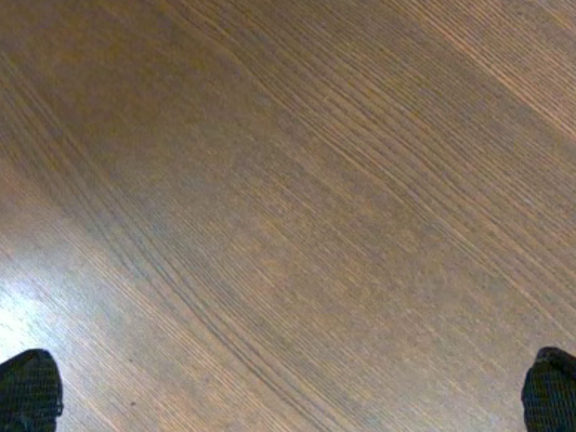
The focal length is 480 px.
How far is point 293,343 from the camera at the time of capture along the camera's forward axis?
34.9cm

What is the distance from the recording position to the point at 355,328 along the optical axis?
341 mm

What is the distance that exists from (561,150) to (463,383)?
0.563 feet

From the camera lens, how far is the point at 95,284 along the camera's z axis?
37.5cm

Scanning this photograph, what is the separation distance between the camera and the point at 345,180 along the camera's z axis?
13.47 inches

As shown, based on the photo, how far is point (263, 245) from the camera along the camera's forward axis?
35.2 centimetres

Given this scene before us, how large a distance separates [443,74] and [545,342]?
19.5 cm

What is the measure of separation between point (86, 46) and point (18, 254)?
173 millimetres

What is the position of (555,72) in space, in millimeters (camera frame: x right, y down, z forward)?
(182, -98, 317)

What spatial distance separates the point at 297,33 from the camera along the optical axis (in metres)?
0.348

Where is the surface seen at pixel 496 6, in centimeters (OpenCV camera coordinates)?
(14.5, -14.5, 32.4)

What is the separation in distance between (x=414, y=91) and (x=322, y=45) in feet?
0.244

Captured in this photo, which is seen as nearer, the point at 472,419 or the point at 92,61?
the point at 472,419

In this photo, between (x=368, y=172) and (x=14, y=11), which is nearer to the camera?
(x=368, y=172)

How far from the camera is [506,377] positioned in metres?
0.323

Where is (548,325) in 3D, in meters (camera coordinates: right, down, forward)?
(0.175, 0.074, 0.319)

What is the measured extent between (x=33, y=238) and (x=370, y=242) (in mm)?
262

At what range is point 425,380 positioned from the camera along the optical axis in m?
0.333

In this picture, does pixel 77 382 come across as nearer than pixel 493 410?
No

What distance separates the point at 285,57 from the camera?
0.350 metres

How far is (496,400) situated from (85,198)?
0.333 m
